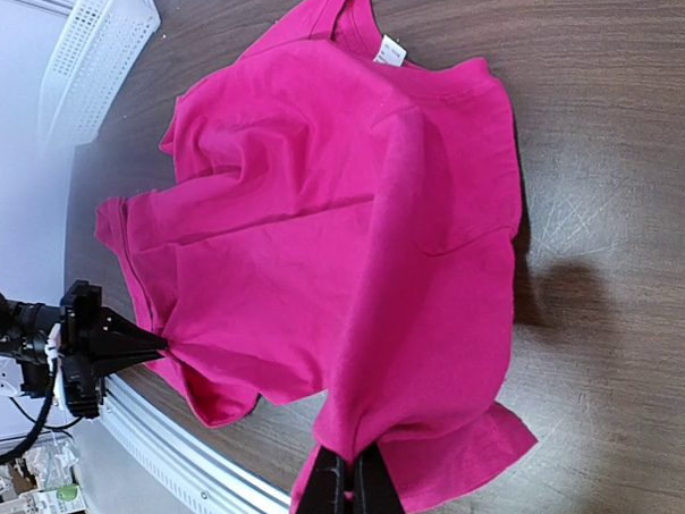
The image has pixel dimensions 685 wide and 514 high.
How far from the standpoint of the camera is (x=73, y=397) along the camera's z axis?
217 mm

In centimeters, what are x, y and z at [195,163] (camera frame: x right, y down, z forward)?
(-14.9, -9.4, 36.4)

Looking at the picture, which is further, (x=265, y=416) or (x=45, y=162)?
(x=45, y=162)

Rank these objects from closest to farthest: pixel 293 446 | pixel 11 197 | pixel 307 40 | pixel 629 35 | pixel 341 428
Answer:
1. pixel 341 428
2. pixel 629 35
3. pixel 307 40
4. pixel 293 446
5. pixel 11 197

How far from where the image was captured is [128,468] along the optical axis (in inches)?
20.49

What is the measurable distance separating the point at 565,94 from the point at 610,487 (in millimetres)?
253

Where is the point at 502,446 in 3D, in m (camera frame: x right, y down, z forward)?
(0.066, 0.078, 0.135)

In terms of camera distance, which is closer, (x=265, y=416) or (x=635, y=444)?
(x=635, y=444)

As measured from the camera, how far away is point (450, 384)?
0.404ft

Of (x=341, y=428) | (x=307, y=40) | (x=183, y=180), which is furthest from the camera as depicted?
(x=183, y=180)

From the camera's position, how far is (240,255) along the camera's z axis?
330mm

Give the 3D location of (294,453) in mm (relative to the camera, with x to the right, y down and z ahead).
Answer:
(-43, 177, 315)

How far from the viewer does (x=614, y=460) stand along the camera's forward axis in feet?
0.579

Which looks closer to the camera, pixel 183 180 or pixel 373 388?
pixel 373 388

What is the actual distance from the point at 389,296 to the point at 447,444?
58mm

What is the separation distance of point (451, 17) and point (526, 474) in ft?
1.064

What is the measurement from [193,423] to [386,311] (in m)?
0.379

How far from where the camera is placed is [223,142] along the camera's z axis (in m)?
0.322

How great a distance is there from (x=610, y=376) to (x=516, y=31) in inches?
9.05

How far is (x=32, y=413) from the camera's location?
0.619 meters

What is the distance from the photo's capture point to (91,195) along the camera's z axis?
23.06 inches

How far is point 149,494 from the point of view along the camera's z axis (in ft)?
1.580

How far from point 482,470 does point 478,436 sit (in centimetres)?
1.6
